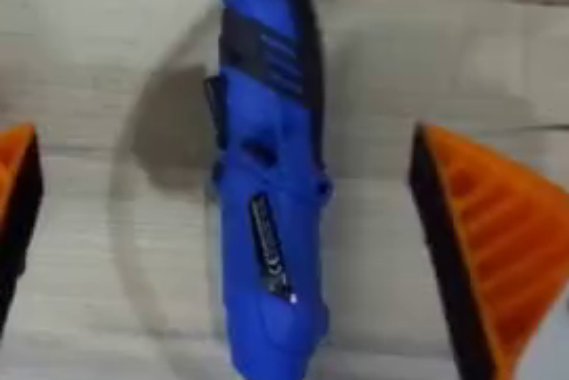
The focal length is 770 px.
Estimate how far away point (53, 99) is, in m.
0.385
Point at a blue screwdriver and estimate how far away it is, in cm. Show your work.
Location: (265, 93)
Opposite edges: (221, 197), (330, 190)
Span in pixels = sqrt((330 - 221)^2 + (197 - 190)^2) = 109 px
Real span: about 5.1 cm
Distance from the camera = focal length * real span / span in pixels = 770 * 5.1 / 109 = 36.0 cm
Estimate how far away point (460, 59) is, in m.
0.374
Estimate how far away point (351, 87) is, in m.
0.377
